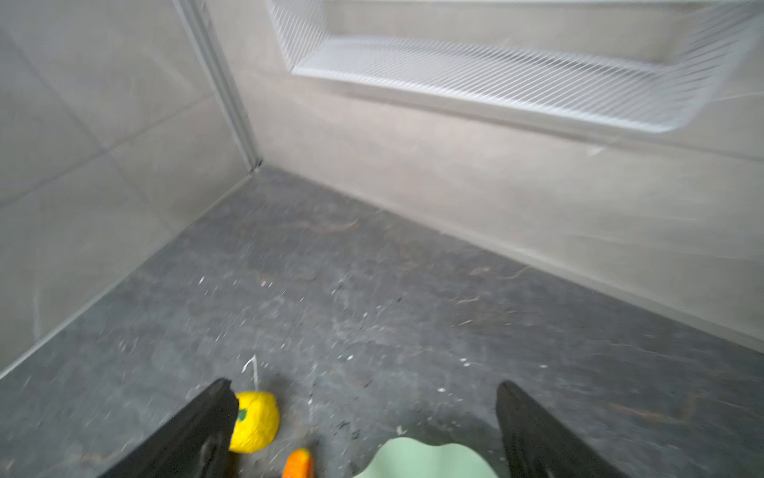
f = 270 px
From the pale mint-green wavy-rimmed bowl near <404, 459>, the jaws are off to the left as seen in the photo.
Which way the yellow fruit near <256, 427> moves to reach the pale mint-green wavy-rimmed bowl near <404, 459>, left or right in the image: right.
